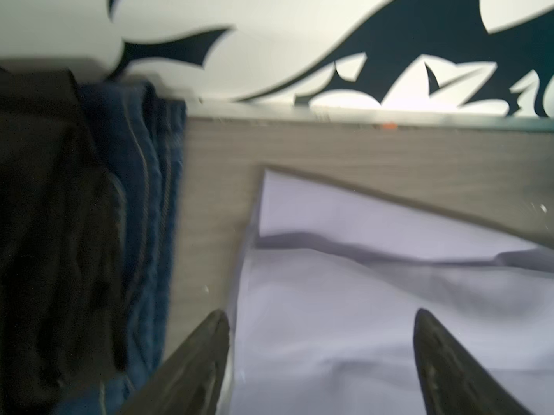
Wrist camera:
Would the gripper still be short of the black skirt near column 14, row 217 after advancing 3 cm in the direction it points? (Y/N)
Y
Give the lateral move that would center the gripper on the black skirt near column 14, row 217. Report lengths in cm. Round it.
left 17
